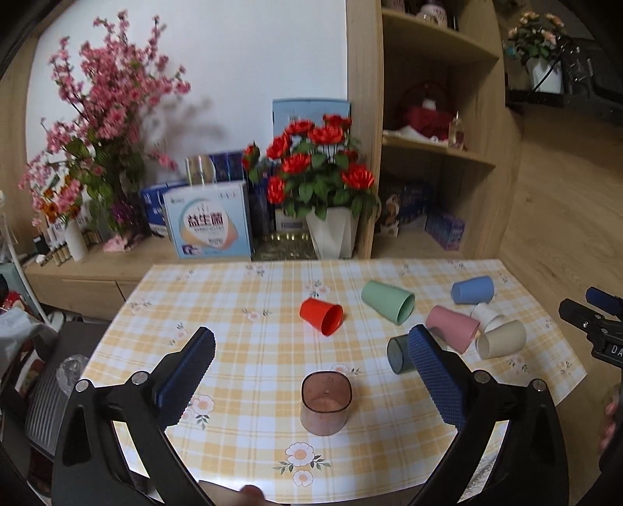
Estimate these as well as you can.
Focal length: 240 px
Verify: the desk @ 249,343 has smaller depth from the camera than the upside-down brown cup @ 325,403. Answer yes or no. no
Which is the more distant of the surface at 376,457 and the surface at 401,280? the surface at 401,280
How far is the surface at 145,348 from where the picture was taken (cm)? 39.3 centimetres
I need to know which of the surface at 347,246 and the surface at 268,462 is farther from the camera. the surface at 347,246
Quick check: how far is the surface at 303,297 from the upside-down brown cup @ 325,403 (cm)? 31.3 centimetres
